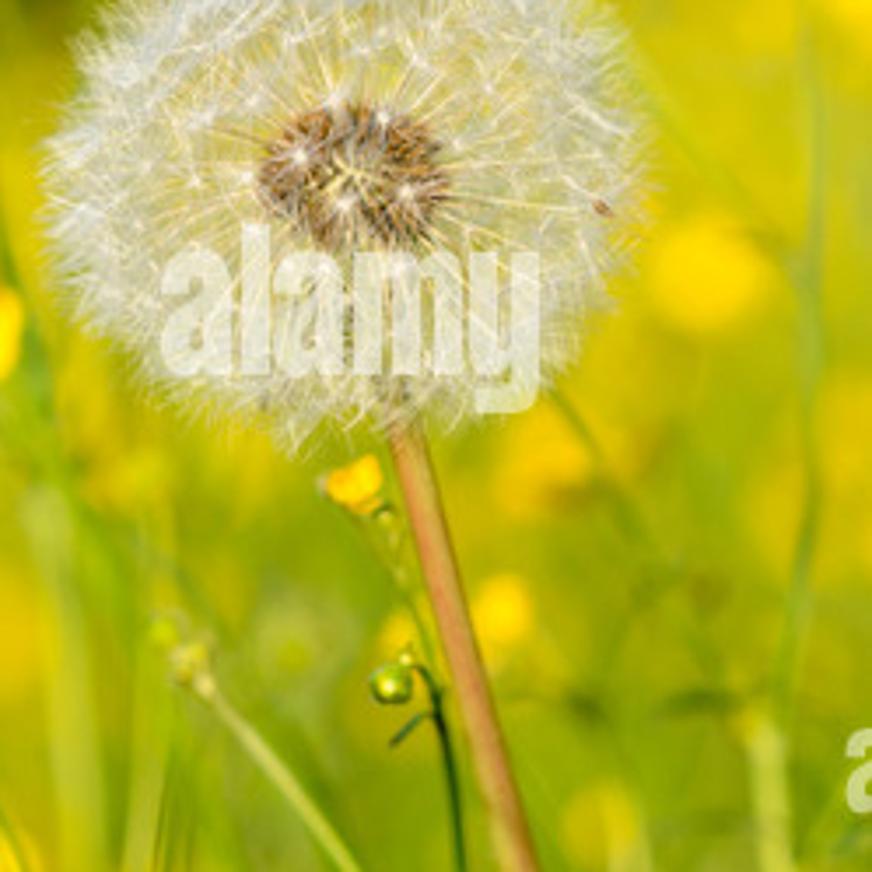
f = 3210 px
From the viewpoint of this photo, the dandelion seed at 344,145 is 0.27 meters away.
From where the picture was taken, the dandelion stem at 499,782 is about 0.25 meters away.
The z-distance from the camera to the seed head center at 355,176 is 0.27 meters.
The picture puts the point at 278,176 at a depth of 0.27 meters.
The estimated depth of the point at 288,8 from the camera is 0.29 meters.
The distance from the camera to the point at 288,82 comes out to 0.28 meters.
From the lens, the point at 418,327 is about 0.27 meters away.
